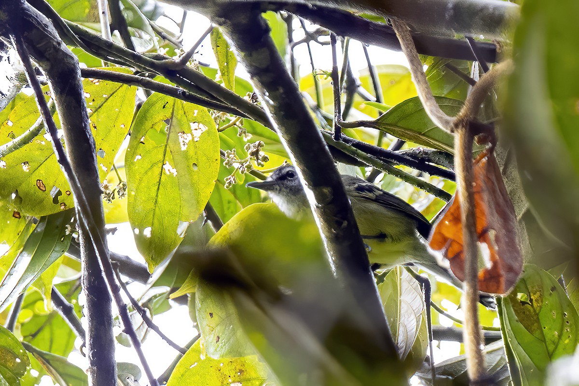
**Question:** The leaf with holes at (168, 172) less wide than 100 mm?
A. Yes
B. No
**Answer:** A. Yes

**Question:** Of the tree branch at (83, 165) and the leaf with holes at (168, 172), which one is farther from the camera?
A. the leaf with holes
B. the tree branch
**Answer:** A. the leaf with holes

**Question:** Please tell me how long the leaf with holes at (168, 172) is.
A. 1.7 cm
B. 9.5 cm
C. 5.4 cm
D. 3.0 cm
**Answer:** B. 9.5 cm

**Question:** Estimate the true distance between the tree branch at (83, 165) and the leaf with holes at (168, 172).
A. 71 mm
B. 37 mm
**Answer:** A. 71 mm

